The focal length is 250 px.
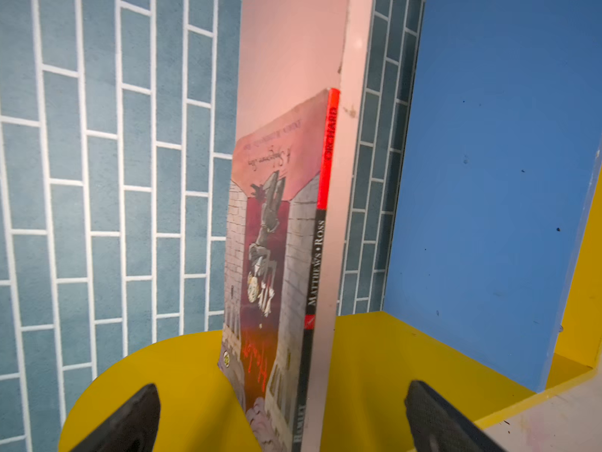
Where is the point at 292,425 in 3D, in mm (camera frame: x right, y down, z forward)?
(-4, 90, 116)

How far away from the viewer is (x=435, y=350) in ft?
1.067

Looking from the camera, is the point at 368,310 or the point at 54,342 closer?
the point at 54,342

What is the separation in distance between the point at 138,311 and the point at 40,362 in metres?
0.134

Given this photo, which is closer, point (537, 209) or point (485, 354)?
point (537, 209)

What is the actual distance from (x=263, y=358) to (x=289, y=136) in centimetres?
11.8

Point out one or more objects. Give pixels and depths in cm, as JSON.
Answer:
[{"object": "red-pink-grey illustrated cover", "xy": [266, 254], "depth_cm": 15.0}]

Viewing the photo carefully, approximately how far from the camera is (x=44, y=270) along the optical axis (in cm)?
30.2

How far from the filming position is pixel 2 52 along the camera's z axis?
26.8 centimetres

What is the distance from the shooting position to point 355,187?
50.3 centimetres

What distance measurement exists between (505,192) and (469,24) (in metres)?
0.201

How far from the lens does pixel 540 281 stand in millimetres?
262

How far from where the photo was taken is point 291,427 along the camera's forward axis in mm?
116

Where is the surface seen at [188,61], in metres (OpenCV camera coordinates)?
(-0.155, -0.208, 0.348)

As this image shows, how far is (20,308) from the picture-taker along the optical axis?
0.295 metres

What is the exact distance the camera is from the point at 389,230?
0.557 metres

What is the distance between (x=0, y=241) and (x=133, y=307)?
16.8 cm

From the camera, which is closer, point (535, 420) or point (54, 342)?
point (54, 342)
